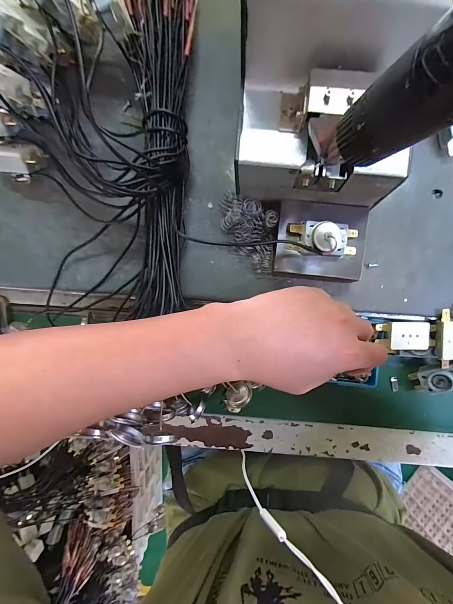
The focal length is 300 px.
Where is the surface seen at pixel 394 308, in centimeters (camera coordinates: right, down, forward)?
(17.2, 0.9, 30.1)

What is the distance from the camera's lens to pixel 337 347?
0.210 m

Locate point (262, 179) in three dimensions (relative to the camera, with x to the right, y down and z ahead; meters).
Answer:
(0.030, -0.097, 0.260)

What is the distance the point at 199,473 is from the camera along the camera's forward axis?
362 mm

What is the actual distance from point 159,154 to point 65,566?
0.728 m

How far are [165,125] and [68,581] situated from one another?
2.540 feet

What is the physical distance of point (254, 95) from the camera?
23.6cm

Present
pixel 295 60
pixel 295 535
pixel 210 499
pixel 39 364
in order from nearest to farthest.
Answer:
pixel 39 364
pixel 295 60
pixel 295 535
pixel 210 499

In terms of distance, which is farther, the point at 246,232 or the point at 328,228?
the point at 246,232

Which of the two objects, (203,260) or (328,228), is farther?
(203,260)

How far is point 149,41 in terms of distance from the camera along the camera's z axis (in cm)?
29.1

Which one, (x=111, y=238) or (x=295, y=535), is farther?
(x=111, y=238)

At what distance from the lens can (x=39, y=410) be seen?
0.170 m

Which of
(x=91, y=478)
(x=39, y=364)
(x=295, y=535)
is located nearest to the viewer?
(x=39, y=364)

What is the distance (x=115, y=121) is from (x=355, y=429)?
1.348 feet

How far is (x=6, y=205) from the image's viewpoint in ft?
1.085

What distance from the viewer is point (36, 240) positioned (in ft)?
1.062

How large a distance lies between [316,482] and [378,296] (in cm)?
21.8

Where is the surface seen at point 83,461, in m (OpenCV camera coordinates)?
(-0.294, 0.333, 0.596)

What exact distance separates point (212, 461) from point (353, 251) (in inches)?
11.90

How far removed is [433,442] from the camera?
31.8 centimetres

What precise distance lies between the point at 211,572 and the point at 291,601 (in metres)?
0.057

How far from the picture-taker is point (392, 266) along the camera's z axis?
299mm
